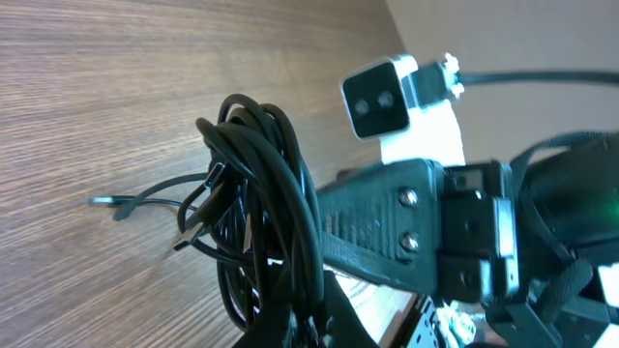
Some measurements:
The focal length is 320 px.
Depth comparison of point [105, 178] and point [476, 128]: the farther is point [476, 128].
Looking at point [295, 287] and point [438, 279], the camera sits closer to point [295, 287].
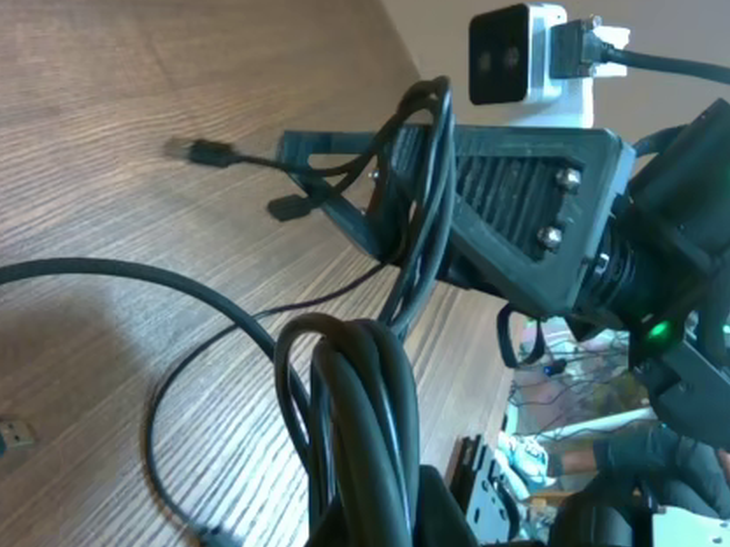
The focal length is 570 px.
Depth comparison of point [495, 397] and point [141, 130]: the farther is point [495, 397].
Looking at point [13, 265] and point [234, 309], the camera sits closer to point [13, 265].
